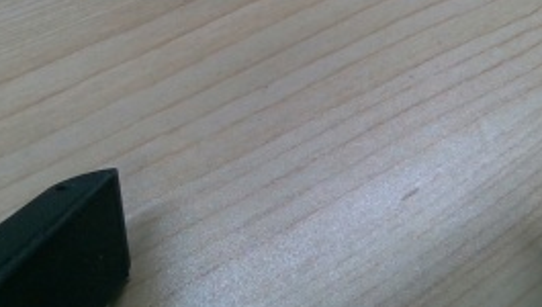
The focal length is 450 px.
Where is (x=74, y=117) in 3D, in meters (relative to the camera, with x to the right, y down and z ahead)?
(-0.062, -0.011, 0.144)

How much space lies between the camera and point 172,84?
0.148 metres

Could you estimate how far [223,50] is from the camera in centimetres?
15.4

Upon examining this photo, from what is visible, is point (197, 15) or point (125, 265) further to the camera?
point (197, 15)

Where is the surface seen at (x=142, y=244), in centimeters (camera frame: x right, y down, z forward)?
(-3.5, 2.5, 12.4)

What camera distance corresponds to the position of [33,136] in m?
0.141

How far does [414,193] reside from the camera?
128 mm

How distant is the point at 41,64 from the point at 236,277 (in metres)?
0.099

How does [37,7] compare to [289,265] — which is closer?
[289,265]

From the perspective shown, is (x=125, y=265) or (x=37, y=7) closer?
(x=125, y=265)

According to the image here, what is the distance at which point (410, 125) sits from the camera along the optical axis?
0.453ft

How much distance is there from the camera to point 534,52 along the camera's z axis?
15.0 cm

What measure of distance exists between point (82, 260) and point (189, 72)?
8.6 centimetres

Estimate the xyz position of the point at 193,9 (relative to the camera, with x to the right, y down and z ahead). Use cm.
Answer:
(-2.8, -5.2, 16.3)

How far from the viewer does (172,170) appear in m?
0.134

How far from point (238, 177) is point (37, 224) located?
0.068 meters

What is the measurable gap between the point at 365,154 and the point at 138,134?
7.0 centimetres

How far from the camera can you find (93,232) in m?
0.081

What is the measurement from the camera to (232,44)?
0.155 meters

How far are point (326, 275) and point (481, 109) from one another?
0.243 ft

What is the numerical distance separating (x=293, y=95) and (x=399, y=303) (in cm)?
7.1
